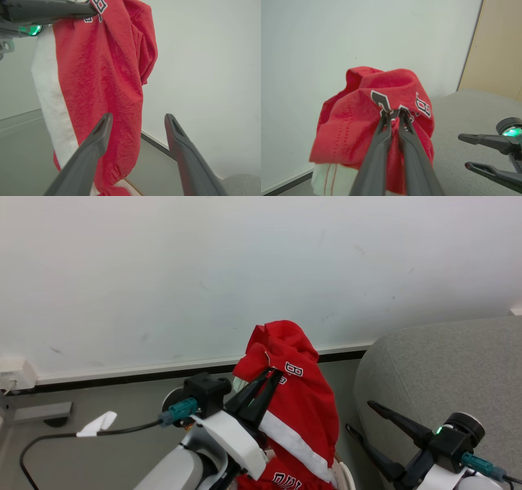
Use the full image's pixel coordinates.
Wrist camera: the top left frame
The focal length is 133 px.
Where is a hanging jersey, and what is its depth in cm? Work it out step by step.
Location: (102, 81)
Endpoints: (34, 82), (142, 103)
Size in the image = √((142 - 34)² + (103 - 82)²) = 110 px
Real size ≈ 10.1 cm
Distance = focal length × real size / size in the image = 133 × 10.1 / 110 = 12.2 cm
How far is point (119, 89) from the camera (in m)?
0.12
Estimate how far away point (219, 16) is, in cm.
49.9
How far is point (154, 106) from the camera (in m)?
0.81
